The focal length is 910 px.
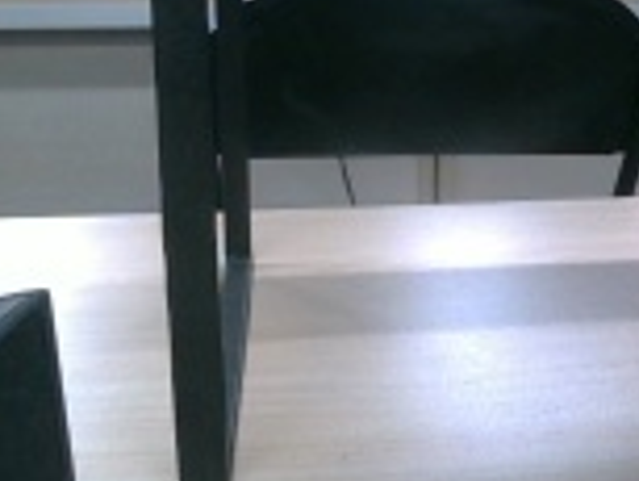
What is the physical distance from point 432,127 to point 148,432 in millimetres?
516

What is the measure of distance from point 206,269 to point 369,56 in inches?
20.56

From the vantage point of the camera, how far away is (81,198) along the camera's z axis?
1.522 metres

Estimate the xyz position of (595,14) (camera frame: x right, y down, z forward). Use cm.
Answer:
(23.8, -19.4, 76.5)

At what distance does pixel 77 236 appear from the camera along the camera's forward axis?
1.856ft

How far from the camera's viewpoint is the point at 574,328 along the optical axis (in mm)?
397

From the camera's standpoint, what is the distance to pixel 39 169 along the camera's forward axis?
1504mm

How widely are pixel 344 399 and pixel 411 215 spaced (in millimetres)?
267

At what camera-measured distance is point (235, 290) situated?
43.7cm

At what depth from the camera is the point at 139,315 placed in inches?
17.22

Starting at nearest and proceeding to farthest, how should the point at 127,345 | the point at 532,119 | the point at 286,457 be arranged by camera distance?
the point at 286,457
the point at 127,345
the point at 532,119

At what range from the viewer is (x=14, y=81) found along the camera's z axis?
1.467 meters

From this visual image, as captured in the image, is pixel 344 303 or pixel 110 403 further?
pixel 344 303

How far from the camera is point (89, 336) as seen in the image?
41.5 cm

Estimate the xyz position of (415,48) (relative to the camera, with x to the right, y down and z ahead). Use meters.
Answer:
(0.082, -0.160, 0.757)

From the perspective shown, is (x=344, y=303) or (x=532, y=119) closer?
(x=344, y=303)

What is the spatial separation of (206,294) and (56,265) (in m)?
0.269

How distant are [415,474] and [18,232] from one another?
37.1 centimetres

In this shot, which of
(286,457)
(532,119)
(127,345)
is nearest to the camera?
(286,457)

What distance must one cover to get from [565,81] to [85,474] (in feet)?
2.001

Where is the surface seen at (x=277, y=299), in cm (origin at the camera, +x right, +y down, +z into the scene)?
(-1.9, 2.9, 45.4)

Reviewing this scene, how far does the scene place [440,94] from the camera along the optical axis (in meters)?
0.777
